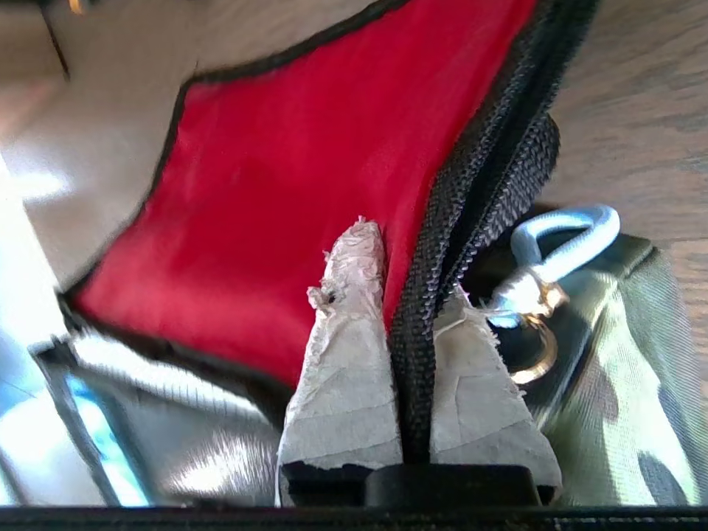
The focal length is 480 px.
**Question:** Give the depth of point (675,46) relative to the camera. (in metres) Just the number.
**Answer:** 0.188

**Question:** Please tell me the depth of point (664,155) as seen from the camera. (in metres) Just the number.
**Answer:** 0.205

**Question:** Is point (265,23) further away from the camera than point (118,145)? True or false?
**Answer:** false

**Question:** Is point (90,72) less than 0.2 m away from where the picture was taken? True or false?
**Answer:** false

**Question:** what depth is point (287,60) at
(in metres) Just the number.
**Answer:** 0.285

